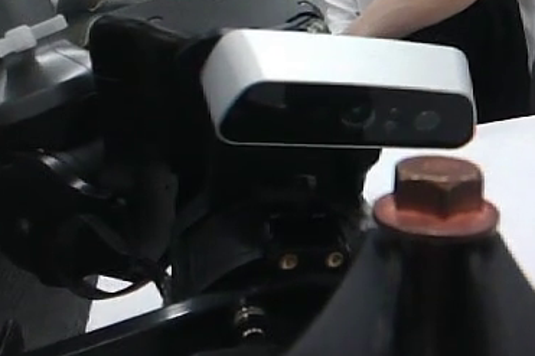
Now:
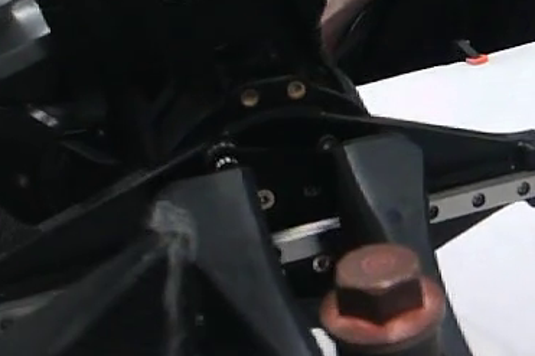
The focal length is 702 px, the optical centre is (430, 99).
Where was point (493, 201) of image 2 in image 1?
moved
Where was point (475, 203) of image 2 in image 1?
moved
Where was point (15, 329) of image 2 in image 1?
on the gripper
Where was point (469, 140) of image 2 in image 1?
moved
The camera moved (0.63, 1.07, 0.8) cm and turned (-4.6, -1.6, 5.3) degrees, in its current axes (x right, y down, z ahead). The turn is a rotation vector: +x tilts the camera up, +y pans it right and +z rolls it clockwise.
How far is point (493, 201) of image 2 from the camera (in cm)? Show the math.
In image 1: it moved, so can't triangulate
Depth by eye ≈ 18.4 cm
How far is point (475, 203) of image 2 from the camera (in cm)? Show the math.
In image 1: it moved, so can't triangulate
Depth by eye ≈ 18.5 cm
